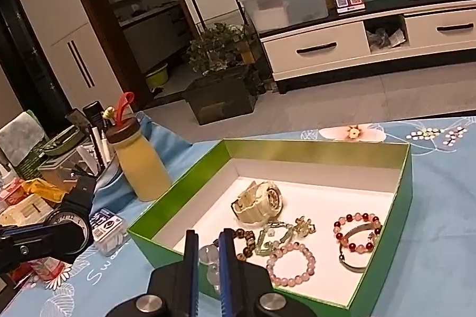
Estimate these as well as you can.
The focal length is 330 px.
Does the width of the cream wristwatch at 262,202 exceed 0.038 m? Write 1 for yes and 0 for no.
1
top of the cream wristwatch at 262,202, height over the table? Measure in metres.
about 0.041 m
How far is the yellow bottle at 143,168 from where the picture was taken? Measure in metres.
about 0.544 m
